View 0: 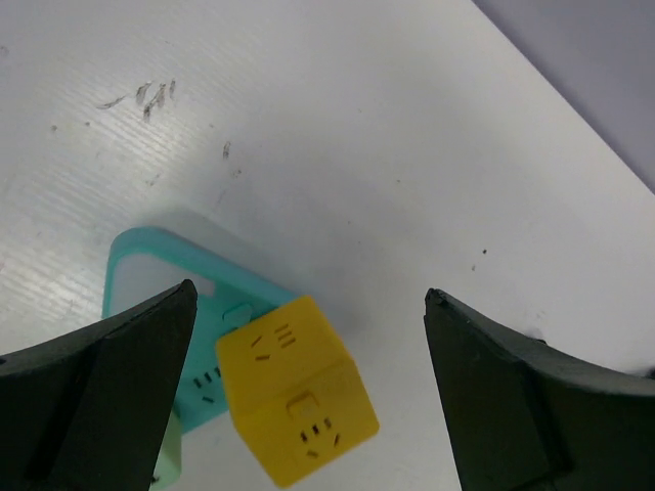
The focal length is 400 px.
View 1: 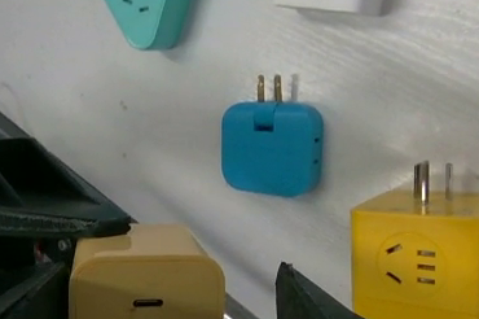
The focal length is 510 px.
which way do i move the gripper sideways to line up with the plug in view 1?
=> Right.
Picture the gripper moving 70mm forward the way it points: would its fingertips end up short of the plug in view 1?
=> Yes.
